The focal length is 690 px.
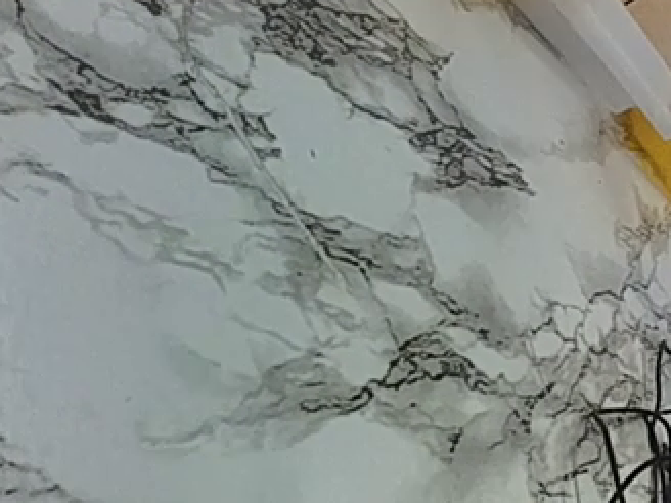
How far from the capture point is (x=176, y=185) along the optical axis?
5.14 inches

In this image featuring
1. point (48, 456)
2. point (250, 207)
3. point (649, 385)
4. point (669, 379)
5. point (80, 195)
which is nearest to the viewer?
point (48, 456)

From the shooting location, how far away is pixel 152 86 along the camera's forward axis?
0.135 meters

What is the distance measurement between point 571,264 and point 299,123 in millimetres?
131

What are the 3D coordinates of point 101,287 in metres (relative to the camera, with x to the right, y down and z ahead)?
(-0.039, 0.006, 0.111)

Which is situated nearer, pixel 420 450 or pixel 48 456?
pixel 48 456

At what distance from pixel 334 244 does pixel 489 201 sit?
0.079 m

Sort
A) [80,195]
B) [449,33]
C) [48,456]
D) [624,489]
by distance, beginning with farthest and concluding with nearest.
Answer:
[449,33]
[624,489]
[80,195]
[48,456]

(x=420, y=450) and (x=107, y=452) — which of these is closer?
(x=107, y=452)

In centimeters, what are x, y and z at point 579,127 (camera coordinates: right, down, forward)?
(11.5, -6.0, 31.0)

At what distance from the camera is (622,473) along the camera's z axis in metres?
0.219

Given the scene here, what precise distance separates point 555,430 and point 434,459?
6.1 centimetres

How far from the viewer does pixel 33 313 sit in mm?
101

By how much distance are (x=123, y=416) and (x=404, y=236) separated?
3.67 inches

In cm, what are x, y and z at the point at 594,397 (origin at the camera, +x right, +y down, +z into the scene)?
(8.9, 5.0, 22.2)

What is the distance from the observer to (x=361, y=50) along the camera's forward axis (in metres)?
0.194

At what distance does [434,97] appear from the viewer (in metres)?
0.215

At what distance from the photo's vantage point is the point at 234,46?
15.6cm

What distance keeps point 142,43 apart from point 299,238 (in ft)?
0.176

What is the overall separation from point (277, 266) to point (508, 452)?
0.083 meters

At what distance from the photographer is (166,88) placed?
0.137m

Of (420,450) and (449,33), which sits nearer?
(420,450)

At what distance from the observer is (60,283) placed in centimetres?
10.6
